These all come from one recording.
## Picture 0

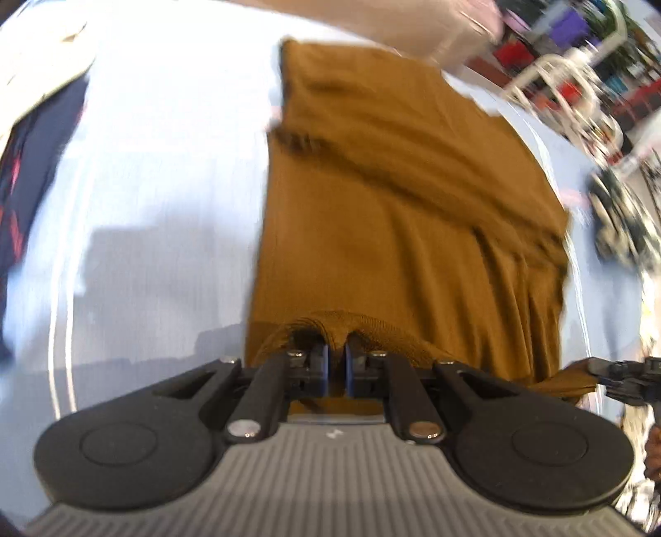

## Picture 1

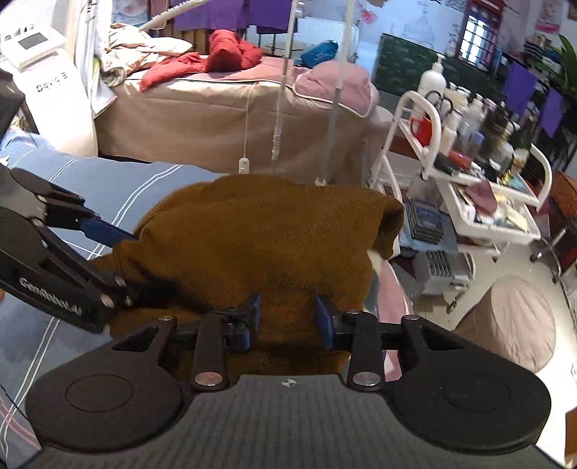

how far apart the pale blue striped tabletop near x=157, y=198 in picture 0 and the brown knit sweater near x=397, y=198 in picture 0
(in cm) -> ~19.1 centimeters
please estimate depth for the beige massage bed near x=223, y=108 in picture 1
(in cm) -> ~100.4 centimeters
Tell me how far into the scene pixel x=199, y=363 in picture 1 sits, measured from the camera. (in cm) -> ~6.2 centimeters
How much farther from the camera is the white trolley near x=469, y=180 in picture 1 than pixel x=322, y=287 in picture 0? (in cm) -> 38.2 centimeters
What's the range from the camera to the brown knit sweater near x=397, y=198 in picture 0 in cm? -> ~25.9 centimeters
